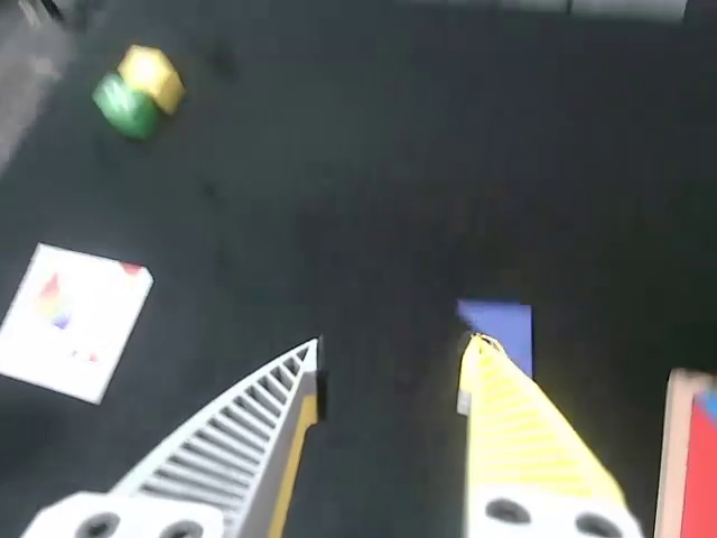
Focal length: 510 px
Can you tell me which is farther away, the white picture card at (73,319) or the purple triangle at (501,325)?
white picture card

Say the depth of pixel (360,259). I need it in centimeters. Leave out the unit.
36

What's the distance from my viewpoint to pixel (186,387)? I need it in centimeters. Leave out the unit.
36

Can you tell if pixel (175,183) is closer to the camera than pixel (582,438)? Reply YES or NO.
NO

